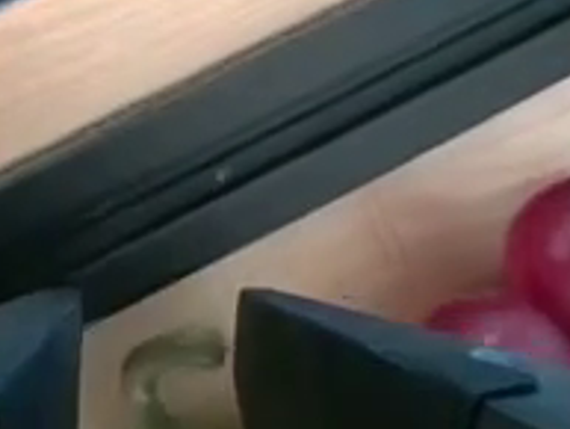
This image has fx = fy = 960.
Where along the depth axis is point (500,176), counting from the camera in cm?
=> The camera is 15.4 centimetres from point (500,176).
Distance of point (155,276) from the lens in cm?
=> 11.6 centimetres.
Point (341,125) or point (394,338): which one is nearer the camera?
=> I'd say point (394,338).
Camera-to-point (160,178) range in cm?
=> Estimated at 11.9 centimetres.
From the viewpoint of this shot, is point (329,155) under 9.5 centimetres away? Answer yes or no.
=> No
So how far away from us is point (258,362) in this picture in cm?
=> I'd say 10.1 centimetres.
